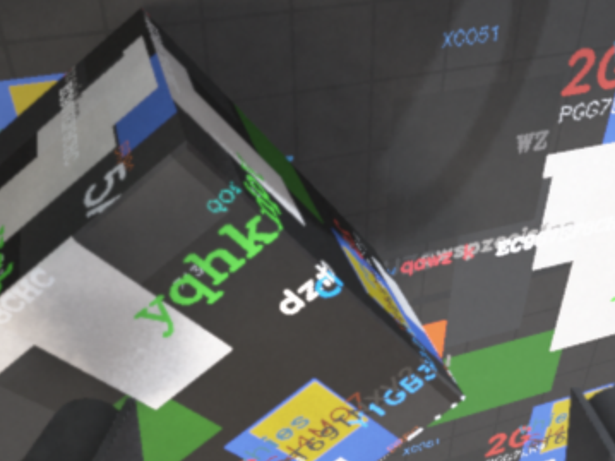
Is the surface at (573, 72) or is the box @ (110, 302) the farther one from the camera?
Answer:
The surface at (573, 72) is deeper.
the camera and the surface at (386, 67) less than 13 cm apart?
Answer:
no
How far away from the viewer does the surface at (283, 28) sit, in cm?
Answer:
17.6 cm from the camera.
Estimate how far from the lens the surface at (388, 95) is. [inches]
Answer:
Somewhere near 7.7 in.
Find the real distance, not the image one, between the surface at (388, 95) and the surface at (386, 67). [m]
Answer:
0.008 m
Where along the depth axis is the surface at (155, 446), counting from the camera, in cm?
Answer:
Estimated at 15.2 cm.
